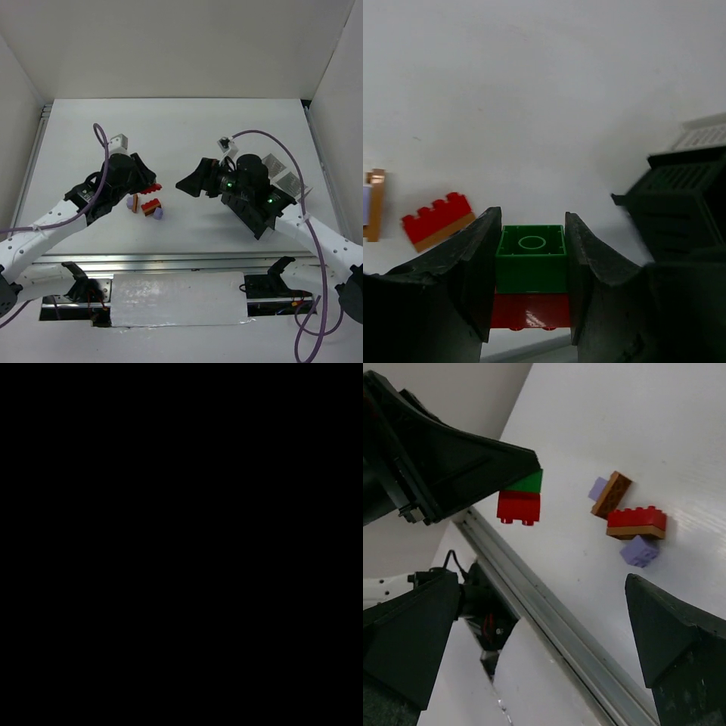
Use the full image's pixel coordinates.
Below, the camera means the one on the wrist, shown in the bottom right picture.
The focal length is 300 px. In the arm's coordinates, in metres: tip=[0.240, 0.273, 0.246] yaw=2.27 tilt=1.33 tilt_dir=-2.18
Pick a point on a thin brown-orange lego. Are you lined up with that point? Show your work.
Thin brown-orange lego: pixel (612, 494)
Where the gripper would land if it went straight down: (710, 614)
Error right in the picture ≈ -0.091 m
Error up in the picture ≈ 0.161 m
Picture right, in the arm's axes = (cos(yaw), sin(yaw)) = (cos(2.27), sin(2.27)) = (-0.644, 0.765)
Picture up, in the arm's axes = (-sin(yaw), cos(yaw)) = (-0.765, -0.644)
Move = error right × picture right + error up × picture up = -0.091 × (-0.644, 0.765) + 0.161 × (-0.765, -0.644) = (-0.065, -0.173) m
Goal = tip + move = (0.240, 0.273) + (-0.065, -0.173) = (0.175, 0.100) m
Distance to move = √((-0.065)² + (-0.173)²) = 0.185 m
Lined up (within 0.02 m)? 0.185 ≥ 0.02, so no
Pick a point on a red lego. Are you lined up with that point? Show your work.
Red lego: pixel (636, 519)
Where the gripper would land if it went straight down: (710, 614)
Error right in the picture ≈ -0.051 m
Error up in the picture ≈ 0.110 m
Picture right, in the arm's axes = (cos(yaw), sin(yaw)) = (cos(2.27), sin(2.27)) = (-0.644, 0.765)
Picture up, in the arm's axes = (-sin(yaw), cos(yaw)) = (-0.765, -0.644)
Move = error right × picture right + error up × picture up = -0.051 × (-0.644, 0.765) + 0.110 × (-0.765, -0.644) = (-0.051, -0.110) m
Goal = tip + move = (0.240, 0.273) + (-0.051, -0.110) = (0.189, 0.163) m
Distance to move = √((-0.051)² + (-0.110)²) = 0.121 m
Lined up (within 0.02 m)? 0.121 ≥ 0.02, so no
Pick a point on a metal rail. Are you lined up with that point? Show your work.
Metal rail: pixel (554, 620)
Where the gripper would land if it went straight down: (710, 614)
Error right in the picture ≈ -0.226 m
Error up in the picture ≈ 0.009 m (measured parallel to the ground, though from here the point appears below the landing spot)
Picture right, in the arm's axes = (cos(yaw), sin(yaw)) = (cos(2.27), sin(2.27)) = (-0.644, 0.765)
Picture up, in the arm's axes = (-sin(yaw), cos(yaw)) = (-0.765, -0.644)
Move = error right × picture right + error up × picture up = -0.226 × (-0.644, 0.765) + 0.009 × (-0.765, -0.644) = (0.139, -0.179) m
Goal = tip + move = (0.240, 0.273) + (0.139, -0.179) = (0.379, 0.094) m
Distance to move = √(0.139² + (-0.179)²) = 0.227 m
Lined up (within 0.02 m)? 0.227 ≥ 0.02, so no
